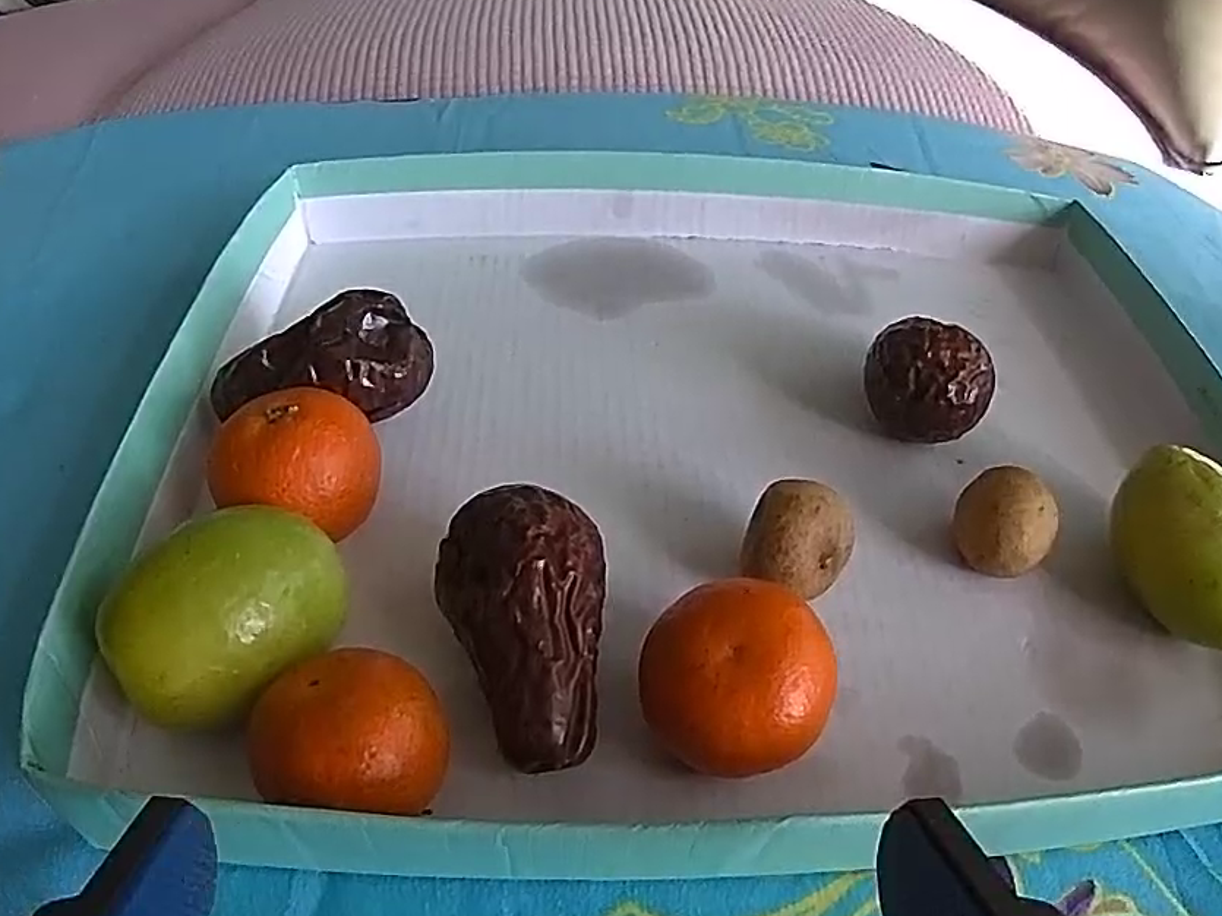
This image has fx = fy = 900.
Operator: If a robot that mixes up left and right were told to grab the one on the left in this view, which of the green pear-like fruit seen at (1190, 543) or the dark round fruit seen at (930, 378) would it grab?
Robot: the green pear-like fruit
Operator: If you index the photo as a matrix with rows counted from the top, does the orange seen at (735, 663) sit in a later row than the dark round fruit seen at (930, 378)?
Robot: yes
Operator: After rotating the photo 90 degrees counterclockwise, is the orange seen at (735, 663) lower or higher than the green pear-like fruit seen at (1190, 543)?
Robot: lower
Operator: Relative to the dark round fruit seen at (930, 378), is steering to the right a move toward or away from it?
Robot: toward
